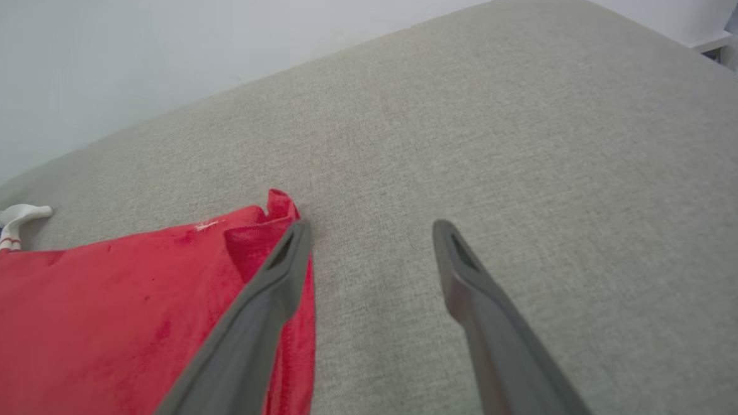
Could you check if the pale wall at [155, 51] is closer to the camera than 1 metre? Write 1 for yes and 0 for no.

1

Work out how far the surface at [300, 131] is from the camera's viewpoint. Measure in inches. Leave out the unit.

9.9

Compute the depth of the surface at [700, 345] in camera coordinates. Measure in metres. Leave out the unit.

0.113

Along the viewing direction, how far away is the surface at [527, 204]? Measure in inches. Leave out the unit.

6.5

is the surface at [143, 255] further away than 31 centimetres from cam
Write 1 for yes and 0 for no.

0

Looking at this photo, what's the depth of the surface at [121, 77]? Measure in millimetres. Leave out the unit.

495

